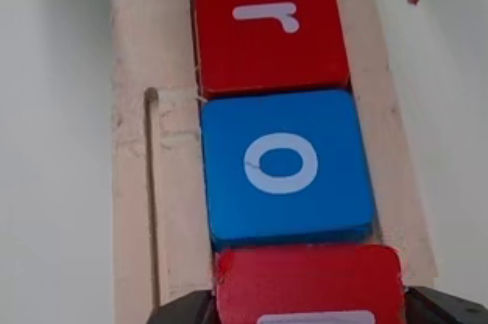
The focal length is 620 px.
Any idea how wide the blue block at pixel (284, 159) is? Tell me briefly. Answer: In reality, the blue block at pixel (284, 159) is 2.8cm wide.
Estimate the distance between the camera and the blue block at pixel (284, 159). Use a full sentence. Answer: The distance from the camera to the blue block at pixel (284, 159) is 10.9cm.
